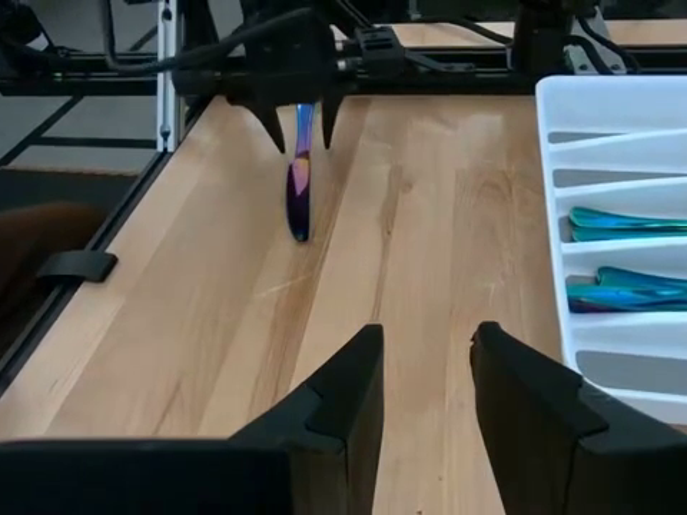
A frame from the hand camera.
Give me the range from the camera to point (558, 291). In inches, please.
9.9 in

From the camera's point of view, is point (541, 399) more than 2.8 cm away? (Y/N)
Y

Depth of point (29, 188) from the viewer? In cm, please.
192.7 cm

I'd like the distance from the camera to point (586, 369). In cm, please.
25.9 cm

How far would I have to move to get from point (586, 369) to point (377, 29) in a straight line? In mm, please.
318 mm

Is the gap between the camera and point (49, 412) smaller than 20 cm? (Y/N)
N

